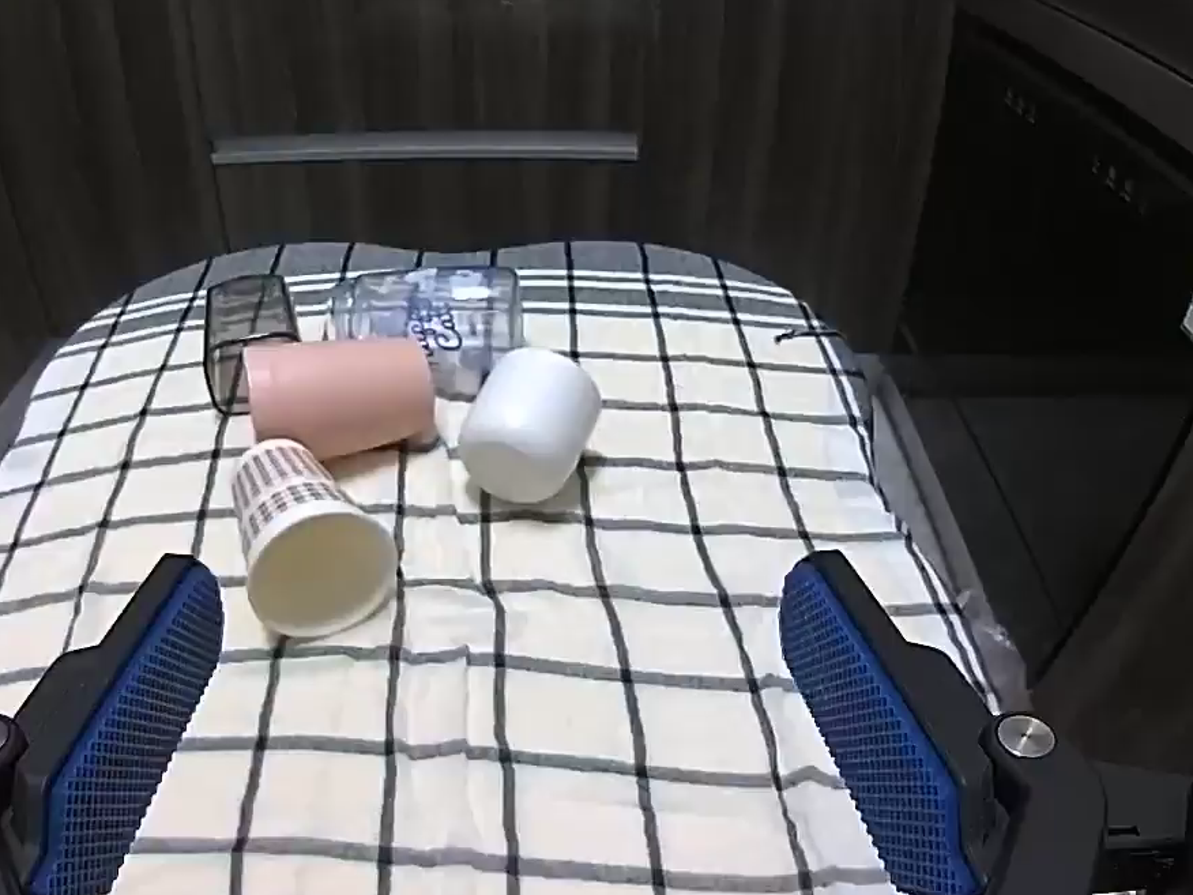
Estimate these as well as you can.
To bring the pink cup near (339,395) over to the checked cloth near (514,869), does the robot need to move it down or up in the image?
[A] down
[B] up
A
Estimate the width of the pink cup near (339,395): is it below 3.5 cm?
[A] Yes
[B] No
B
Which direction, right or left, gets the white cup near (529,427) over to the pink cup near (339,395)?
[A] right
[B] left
B
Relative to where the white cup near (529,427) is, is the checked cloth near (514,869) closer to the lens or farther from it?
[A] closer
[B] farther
A
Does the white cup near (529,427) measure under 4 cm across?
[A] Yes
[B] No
B
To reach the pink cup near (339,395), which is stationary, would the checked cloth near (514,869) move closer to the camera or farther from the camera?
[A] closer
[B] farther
B
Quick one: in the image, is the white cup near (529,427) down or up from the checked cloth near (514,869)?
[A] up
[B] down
A
